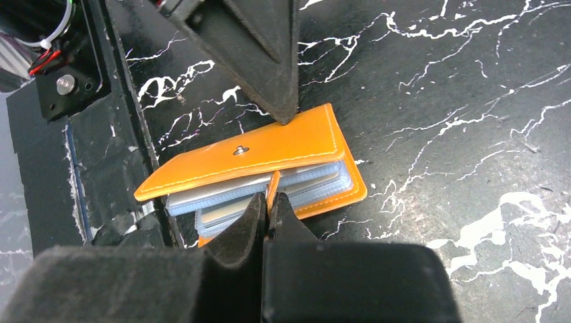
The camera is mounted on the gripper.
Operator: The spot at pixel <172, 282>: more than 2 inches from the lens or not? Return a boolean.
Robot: False
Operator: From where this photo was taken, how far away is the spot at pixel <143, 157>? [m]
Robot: 0.239 metres
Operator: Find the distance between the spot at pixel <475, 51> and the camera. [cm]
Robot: 18.6 centimetres
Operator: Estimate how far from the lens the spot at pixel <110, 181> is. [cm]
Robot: 24.1 centimetres
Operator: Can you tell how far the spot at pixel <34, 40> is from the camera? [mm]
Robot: 260 millimetres
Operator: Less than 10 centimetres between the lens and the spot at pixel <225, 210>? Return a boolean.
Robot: False
